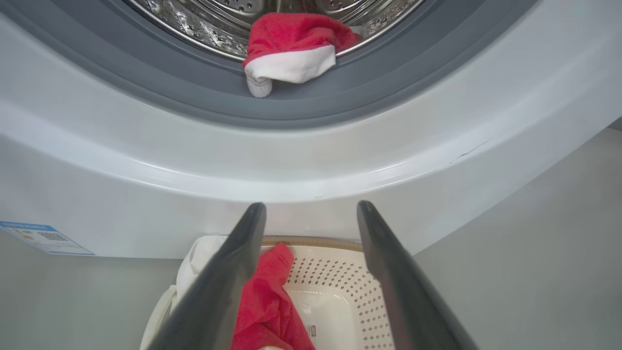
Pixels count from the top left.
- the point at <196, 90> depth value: 17.6 cm
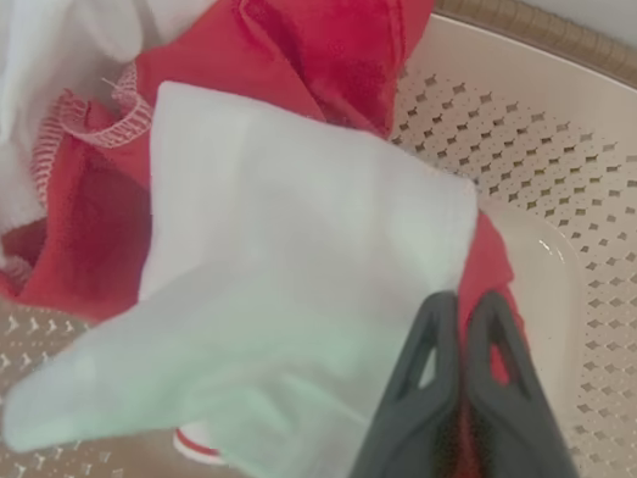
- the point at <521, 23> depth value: 20.0 cm
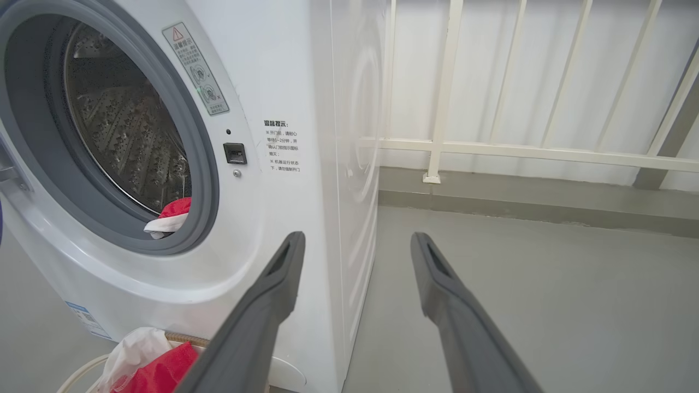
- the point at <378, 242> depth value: 87.2 cm
